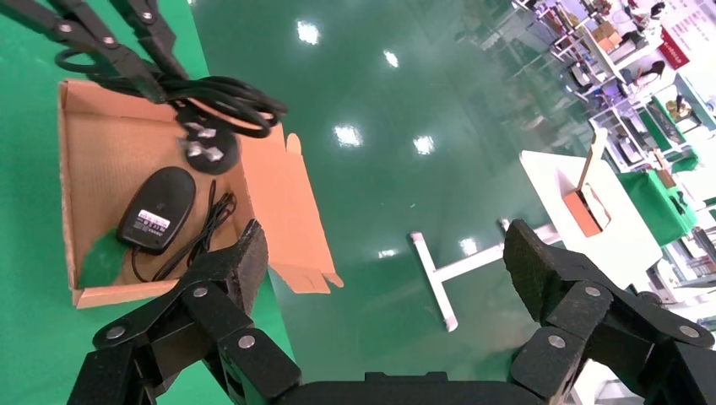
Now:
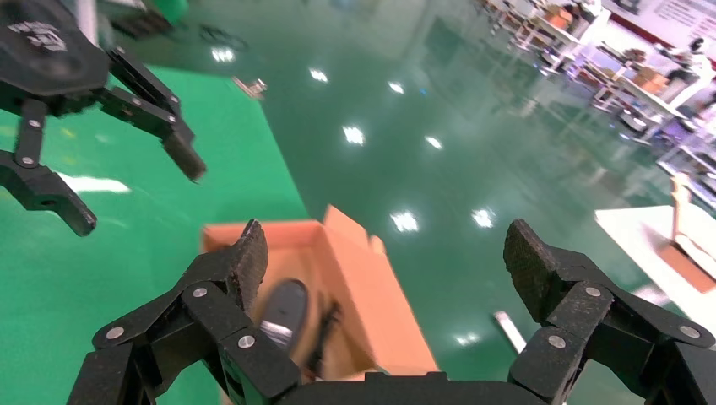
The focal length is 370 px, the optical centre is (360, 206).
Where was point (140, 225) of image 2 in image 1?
out of view
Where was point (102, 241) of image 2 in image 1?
out of view
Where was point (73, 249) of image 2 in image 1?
out of view
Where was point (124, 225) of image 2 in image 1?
out of view
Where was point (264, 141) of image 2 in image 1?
[181, 5]
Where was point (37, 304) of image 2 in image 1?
out of view
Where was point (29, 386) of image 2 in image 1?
out of view
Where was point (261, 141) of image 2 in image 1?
[176, 4]
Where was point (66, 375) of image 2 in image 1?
out of view
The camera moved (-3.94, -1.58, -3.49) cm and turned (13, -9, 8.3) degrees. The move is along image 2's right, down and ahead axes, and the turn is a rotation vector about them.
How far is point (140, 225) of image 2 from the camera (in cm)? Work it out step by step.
Same point in image 1: out of view, so can't triangulate
Depth by eye ≈ 52.2 cm
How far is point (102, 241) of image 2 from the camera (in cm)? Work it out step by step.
Same point in image 1: out of view, so can't triangulate
Depth by eye ≈ 48.3 cm
